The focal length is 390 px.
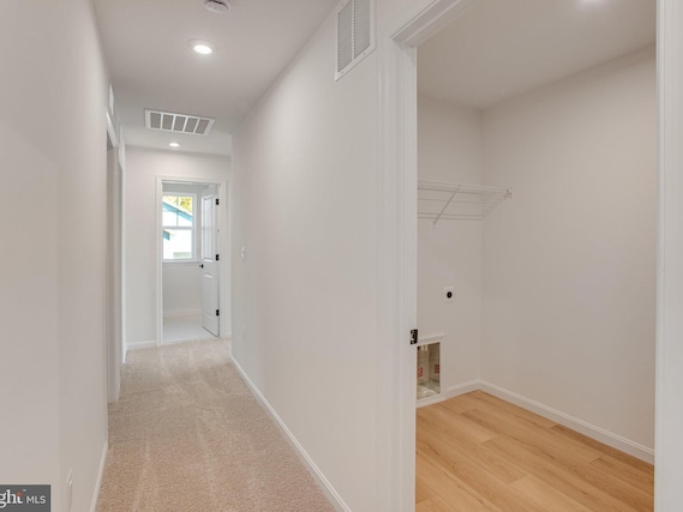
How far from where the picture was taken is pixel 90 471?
1927 millimetres

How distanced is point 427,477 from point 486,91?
113 inches

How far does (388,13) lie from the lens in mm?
1557

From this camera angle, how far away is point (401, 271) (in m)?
1.56

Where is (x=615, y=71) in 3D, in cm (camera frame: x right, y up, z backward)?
(183, 124, -258)

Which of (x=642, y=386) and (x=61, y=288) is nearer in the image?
(x=61, y=288)

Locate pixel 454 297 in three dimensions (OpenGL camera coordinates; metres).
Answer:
(1.00, -0.37, -3.45)

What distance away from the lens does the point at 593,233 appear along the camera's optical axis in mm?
2728

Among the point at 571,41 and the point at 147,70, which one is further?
the point at 147,70

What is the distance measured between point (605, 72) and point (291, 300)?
2645 millimetres

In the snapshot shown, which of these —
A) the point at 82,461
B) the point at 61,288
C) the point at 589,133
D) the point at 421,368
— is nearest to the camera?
the point at 61,288

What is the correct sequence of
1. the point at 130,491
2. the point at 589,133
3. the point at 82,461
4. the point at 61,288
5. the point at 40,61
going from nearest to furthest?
1. the point at 40,61
2. the point at 61,288
3. the point at 82,461
4. the point at 130,491
5. the point at 589,133

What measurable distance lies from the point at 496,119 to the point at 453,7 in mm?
2408

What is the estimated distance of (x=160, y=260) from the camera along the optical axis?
513 cm

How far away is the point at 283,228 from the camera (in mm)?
2783

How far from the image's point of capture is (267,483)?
2.21 m

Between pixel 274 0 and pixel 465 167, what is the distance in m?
2.16

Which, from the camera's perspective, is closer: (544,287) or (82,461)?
(82,461)

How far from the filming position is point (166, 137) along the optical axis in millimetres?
4544

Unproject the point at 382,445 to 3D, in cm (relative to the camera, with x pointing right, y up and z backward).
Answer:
(17, -78, -162)

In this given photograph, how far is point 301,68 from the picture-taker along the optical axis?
2.49 meters

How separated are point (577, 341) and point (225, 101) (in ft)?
11.2

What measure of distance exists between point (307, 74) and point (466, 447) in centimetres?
263
